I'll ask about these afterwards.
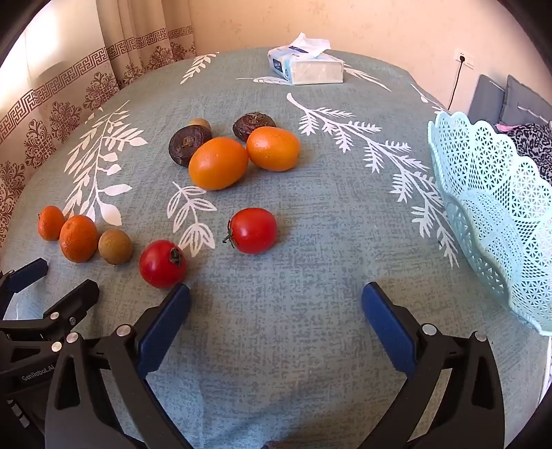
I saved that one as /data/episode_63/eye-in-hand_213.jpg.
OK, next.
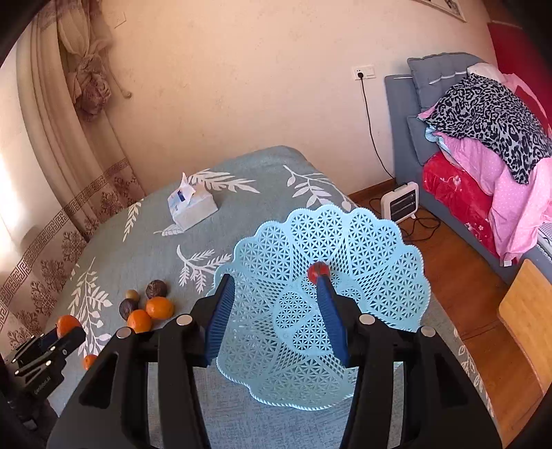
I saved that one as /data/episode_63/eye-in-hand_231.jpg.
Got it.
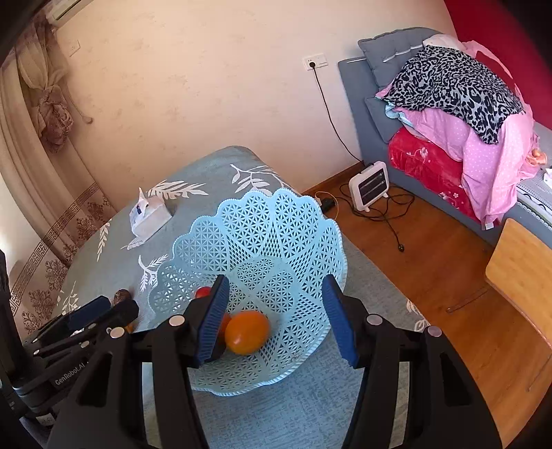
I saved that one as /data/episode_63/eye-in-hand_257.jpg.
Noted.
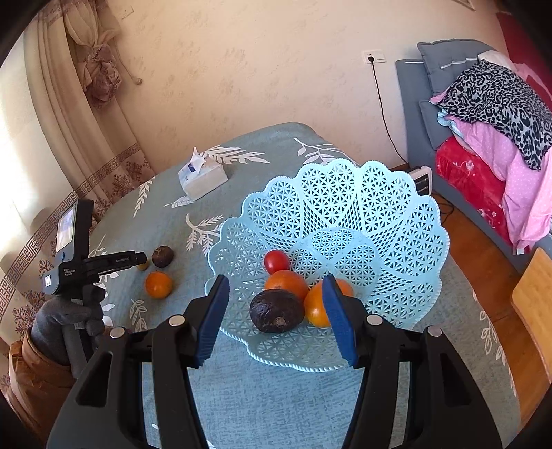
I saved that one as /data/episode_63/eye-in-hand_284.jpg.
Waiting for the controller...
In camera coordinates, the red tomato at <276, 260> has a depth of 21.1 cm.
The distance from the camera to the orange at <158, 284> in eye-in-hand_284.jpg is 24.5 cm.
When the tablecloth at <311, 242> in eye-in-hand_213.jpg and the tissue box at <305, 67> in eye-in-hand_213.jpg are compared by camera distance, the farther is the tissue box.
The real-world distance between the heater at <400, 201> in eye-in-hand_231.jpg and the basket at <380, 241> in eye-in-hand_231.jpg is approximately 114.3 cm.
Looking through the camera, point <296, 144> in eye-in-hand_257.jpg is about 130.0 cm away.
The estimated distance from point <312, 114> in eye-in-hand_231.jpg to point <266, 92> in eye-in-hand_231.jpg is 30.0 cm.
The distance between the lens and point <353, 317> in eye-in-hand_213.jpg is 9.9 cm.
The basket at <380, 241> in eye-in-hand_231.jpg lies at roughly 20.7 cm from the camera.
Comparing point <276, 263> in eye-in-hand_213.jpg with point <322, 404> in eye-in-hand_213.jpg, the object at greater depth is point <276, 263> in eye-in-hand_213.jpg.
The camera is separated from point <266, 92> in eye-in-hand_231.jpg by 99.7 cm.
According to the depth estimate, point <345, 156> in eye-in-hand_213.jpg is 17.2 cm from the camera.
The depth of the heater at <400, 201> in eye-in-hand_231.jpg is 112.4 cm.
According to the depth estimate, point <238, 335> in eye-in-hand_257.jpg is 16.1 cm from the camera.
